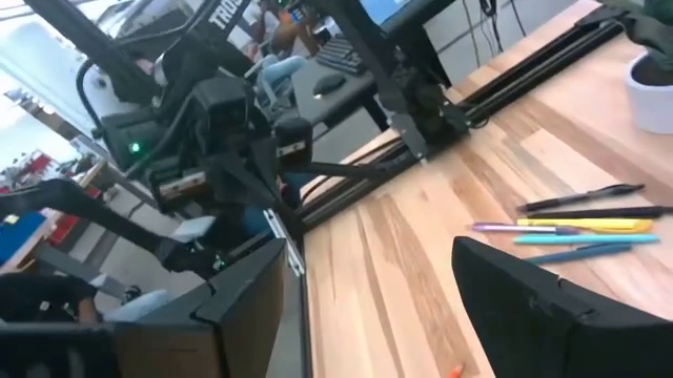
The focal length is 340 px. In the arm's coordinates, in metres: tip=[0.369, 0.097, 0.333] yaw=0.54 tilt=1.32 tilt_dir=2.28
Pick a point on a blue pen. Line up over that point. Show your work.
Blue pen: pixel (596, 250)
Where the gripper would land: below the image
Error right in the image ≈ 0.124 m
Error up in the image ≈ 0.190 m
Image right, in the arm's axes = (cos(yaw), sin(yaw)) = (cos(0.54), sin(0.54)) = (0.858, 0.514)
Image up, in the arm's axes = (-sin(yaw), cos(yaw)) = (-0.514, 0.858)
Move = error right · image right + error up · image up = 0.124 · (0.858, 0.514) + 0.190 · (-0.514, 0.858) = (0.009, 0.227) m
New position = tip + move = (0.369, 0.097) + (0.009, 0.227) = (0.378, 0.324) m
Distance to move = √(0.009² + 0.227²) = 0.227 m
Lined up to begin with (within 0.02 m)? 0.227 ≥ 0.02, so no
